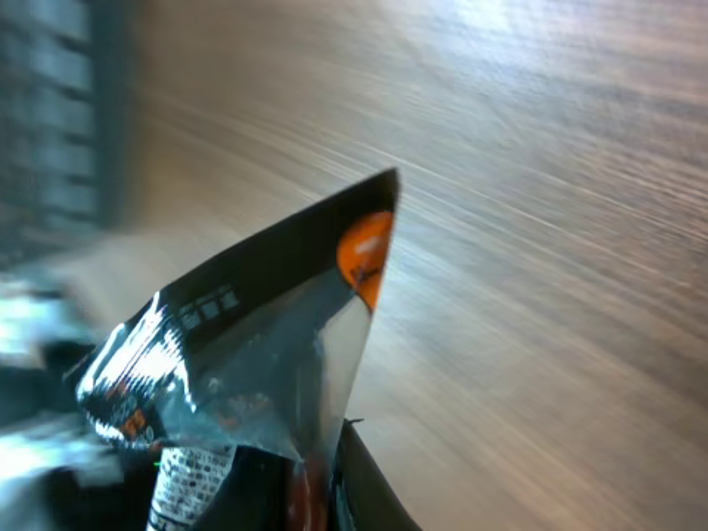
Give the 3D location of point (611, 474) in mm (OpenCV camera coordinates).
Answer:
(88, 72, 174)

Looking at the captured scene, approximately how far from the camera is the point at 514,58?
16.2cm

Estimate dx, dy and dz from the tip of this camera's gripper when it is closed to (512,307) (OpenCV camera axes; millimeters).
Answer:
(68, -19, 89)

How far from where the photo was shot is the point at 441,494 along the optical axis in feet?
0.757

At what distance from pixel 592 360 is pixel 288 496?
0.134 meters

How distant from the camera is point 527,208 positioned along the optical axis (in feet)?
0.562

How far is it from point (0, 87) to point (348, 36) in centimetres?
26.0

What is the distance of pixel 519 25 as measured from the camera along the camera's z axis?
0.159m

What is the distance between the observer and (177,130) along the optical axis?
0.320 m

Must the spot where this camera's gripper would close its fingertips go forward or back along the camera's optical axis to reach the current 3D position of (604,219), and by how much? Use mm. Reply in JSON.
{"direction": "forward", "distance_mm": 61}

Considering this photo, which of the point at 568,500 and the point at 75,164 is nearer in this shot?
the point at 568,500

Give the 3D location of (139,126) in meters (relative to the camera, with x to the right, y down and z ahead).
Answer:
(-0.167, -0.109, 0.357)

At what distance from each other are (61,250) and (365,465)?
0.432 meters

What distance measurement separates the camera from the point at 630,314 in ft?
0.517

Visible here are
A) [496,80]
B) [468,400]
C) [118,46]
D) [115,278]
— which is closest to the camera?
[496,80]

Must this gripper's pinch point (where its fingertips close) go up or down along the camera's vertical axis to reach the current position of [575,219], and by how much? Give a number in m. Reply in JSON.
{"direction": "up", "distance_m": 0.050}

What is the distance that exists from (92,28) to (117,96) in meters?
0.054

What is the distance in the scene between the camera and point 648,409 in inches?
6.32

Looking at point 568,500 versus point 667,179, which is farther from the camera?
point 568,500

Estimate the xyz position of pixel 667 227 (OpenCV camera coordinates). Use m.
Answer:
(0.089, -0.011, 0.146)

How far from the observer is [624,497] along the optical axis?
0.566 feet

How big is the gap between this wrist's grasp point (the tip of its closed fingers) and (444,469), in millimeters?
153

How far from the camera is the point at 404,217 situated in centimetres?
20.7

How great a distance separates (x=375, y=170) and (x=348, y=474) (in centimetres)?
16.0

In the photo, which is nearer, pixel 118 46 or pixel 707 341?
pixel 707 341

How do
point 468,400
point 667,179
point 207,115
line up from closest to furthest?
1. point 667,179
2. point 468,400
3. point 207,115

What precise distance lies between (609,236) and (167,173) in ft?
0.964
